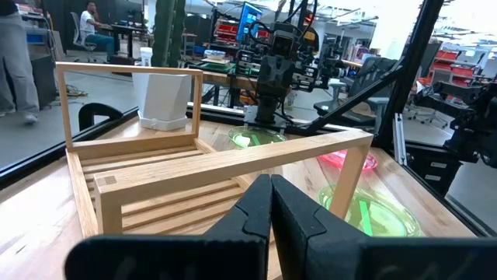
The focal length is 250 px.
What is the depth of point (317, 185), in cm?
49.8
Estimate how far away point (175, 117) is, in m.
0.66
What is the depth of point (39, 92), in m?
3.03
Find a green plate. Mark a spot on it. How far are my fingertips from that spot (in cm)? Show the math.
Where the fingertips would meet: at (273, 186), depth ≈ 11.0 cm
Green plate: at (251, 136), depth ≈ 69.7 cm
Ahead = object depth − fingertip depth = 69.7 − 11.0 = 58.7 cm
Right of the fingertips ≈ -0.7 cm
Down from the fingertips ≈ -3.4 cm
Total distance = √(ahead² + right² + down²) = √(58.7² + (-0.7)² + (-3.4)²) = 58.8 cm
